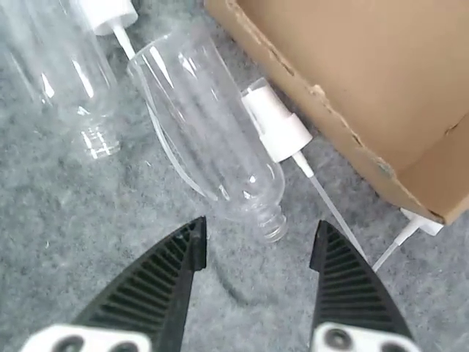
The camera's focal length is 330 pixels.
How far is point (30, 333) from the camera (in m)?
0.197
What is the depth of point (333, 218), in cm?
20.5
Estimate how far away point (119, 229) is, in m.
0.194
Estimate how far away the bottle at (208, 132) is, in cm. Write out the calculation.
Actual size ≈ 13.1 cm
Opposite edges: (159, 39), (266, 240)
Apparent size = √((266 − 159)² + (240 − 39)²) = 228 px
Depth = focal length × actual size ÷ apparent size = 330 × 13.1 ÷ 228 = 19.0 cm
